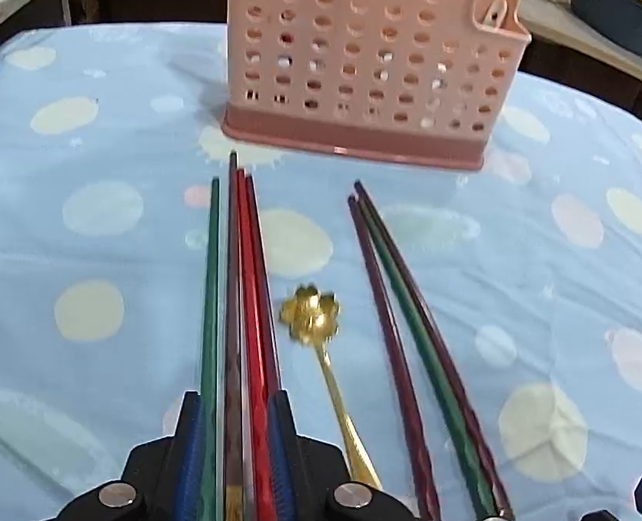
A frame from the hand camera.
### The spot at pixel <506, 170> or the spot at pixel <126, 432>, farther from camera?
spot at pixel <506, 170>

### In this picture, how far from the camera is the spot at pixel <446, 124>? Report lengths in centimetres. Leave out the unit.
29.4

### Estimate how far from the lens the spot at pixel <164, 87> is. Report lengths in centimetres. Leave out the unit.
33.4

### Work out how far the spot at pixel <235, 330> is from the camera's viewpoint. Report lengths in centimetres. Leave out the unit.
20.7

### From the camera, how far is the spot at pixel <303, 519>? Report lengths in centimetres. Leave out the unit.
7.3

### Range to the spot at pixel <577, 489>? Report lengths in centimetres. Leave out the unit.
18.2

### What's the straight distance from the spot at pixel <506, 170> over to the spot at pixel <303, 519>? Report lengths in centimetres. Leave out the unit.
31.2

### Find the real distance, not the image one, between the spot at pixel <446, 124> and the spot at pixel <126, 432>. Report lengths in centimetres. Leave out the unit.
25.7

